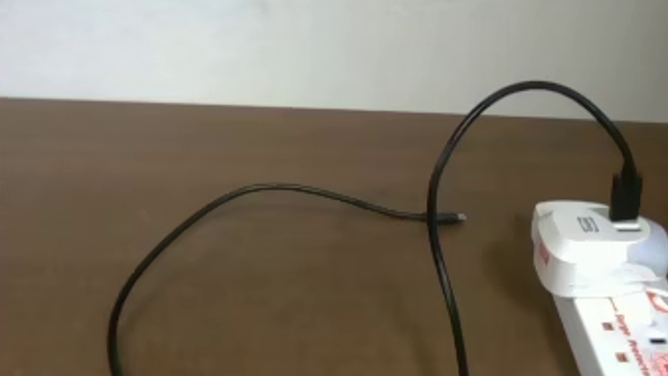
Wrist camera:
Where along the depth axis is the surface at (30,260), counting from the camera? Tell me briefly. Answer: Around 42.0 cm.
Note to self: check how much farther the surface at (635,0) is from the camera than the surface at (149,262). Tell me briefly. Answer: 15.3 cm more distance.
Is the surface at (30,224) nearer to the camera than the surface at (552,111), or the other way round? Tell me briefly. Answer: Looks like the surface at (30,224).
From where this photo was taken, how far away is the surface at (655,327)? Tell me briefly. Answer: Looks like 31.8 cm.
